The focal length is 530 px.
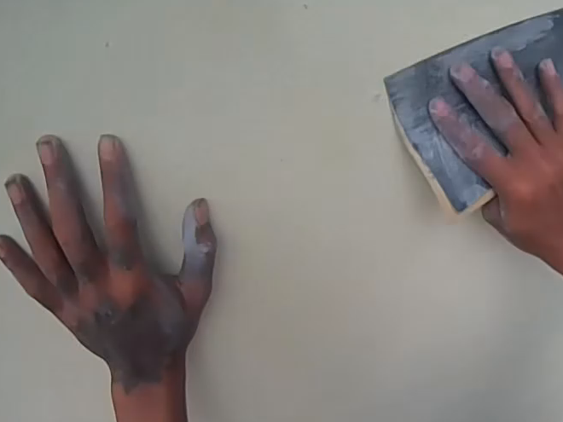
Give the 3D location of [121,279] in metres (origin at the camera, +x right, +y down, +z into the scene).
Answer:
(-0.097, 0.036, 0.301)

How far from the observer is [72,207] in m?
0.28

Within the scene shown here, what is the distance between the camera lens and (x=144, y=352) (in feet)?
1.08

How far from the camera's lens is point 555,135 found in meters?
0.33

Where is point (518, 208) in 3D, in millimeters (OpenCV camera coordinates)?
(163, -4, 339)

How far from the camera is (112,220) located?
0.29m

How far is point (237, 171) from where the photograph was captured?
318 mm

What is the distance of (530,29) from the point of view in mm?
313

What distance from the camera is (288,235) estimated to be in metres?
0.36

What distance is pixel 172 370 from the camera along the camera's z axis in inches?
13.77

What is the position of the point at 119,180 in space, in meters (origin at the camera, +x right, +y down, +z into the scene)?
(-0.091, -0.020, 0.284)

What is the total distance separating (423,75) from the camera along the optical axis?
0.32 metres
